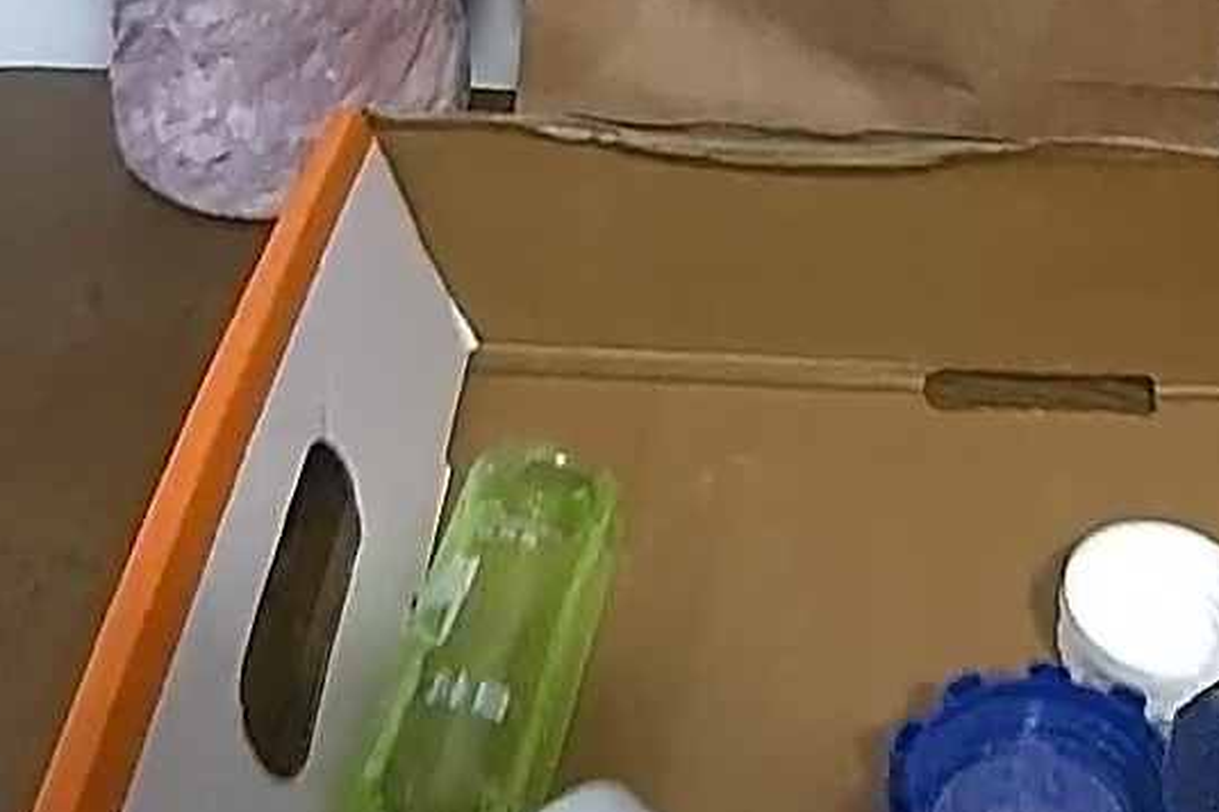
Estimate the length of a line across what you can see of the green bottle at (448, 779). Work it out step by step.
Physical size ≈ 2.8 cm
Endpoints: (366, 750), (535, 811)
Size in pixels = sqrt((535 - 366)^2 + (811 - 750)^2) = 180 px
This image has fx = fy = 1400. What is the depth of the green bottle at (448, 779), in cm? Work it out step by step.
Distance = focal length * physical size / size in pixels = 1400 * 2.8 / 180 = 21.8 cm
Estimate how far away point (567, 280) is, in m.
0.317
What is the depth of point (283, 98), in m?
0.365
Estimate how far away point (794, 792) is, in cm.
23.2
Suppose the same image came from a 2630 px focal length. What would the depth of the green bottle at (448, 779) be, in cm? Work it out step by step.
Distance = focal length * physical size / size in pixels = 2630 * 2.8 / 180 = 40.9 cm
